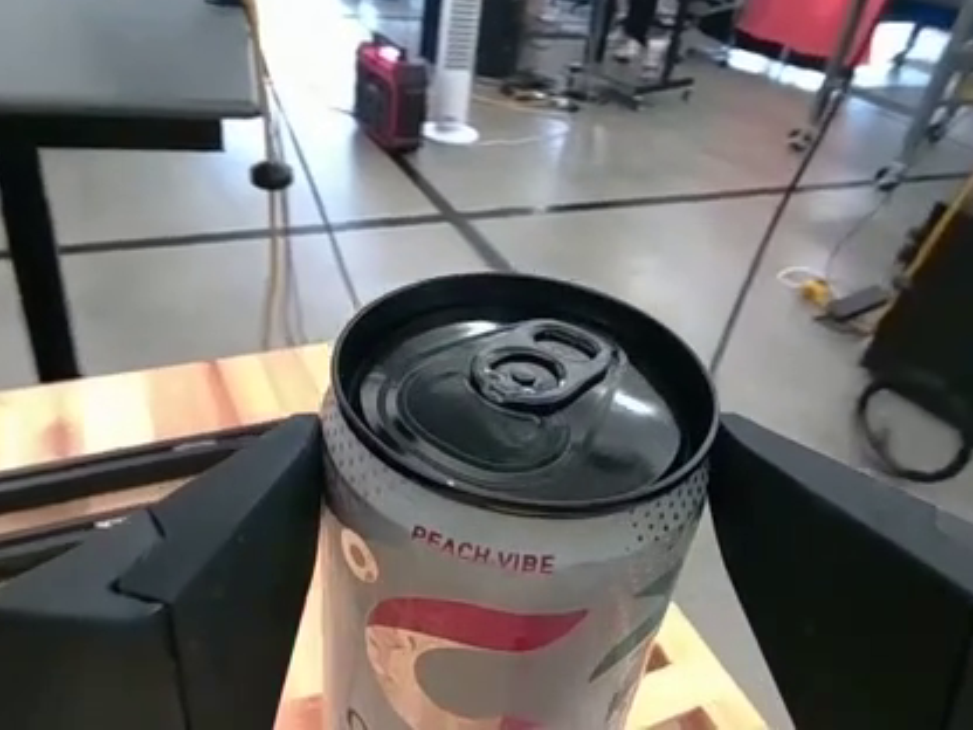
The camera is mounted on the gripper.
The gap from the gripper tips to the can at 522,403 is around 0.3 in.
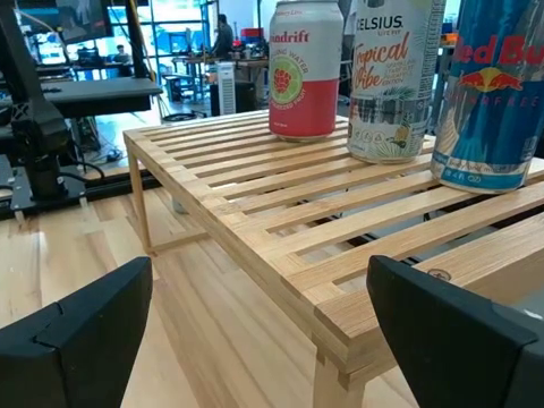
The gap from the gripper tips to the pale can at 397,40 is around 8.3 in.
